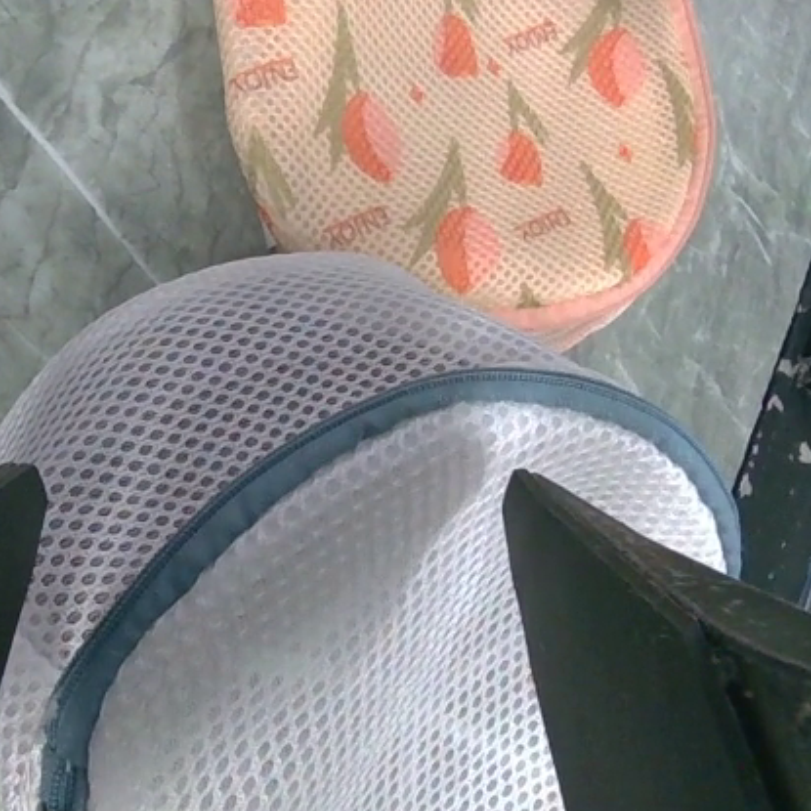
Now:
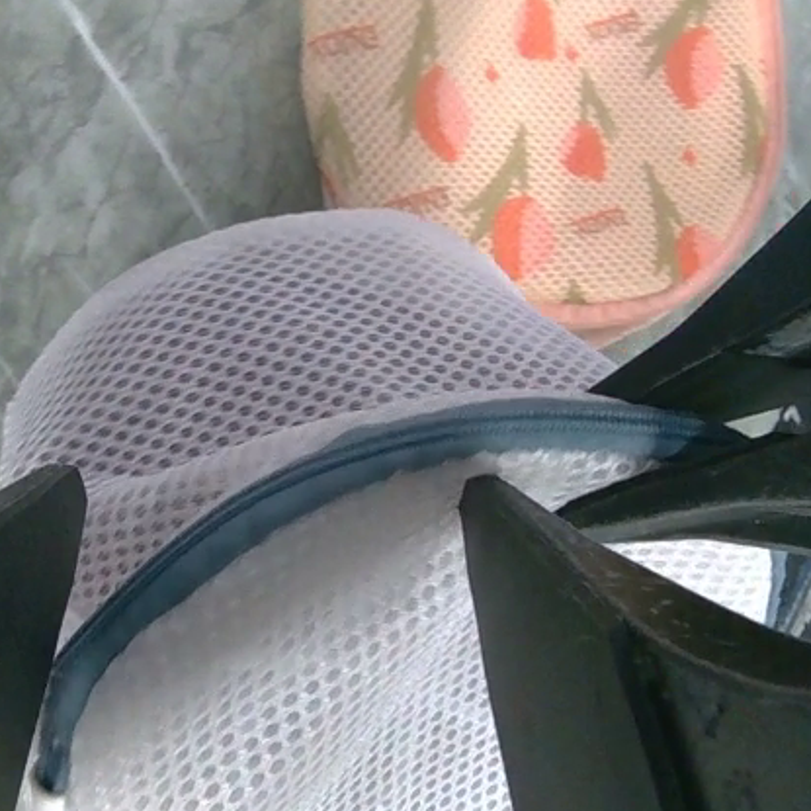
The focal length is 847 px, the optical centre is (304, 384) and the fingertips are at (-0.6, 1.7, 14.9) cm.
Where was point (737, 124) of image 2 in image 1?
[668, 115]
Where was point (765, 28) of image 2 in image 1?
[680, 22]
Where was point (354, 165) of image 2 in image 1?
[289, 194]
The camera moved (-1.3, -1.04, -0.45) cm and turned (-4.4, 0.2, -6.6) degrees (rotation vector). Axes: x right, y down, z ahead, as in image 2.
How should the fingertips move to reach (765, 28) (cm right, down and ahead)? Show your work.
In image 1: (680, 22)
Lens distortion: small
Corrected for the turn = (680, 22) rotated by (4.4, -0.2, 6.6) degrees = (734, -9)
Parallax in y = -9 - 28 = -37 px
Pixels from centre = -9 - 384 = -393 px
Depth = (focal length · move down - pixels from centre · move ahead) / parallax = (847 · (-1.04) - (-393) · (-0.45)) / (-37) = (-880.88 - 176.85) / (-37) = -1057.73 / (-37) = 28.6 cm
Right of the camera ≈ 15.8 cm
Down from the camera ≈ -12.2 cm
Offset = (right, down, depth) - fingertips = (15.8, -12.2, 28.6) - (-0.6, 1.7, 14.9) = (16.4, -13.9, 13.7) cm
Is that point where the fingertips would close? no
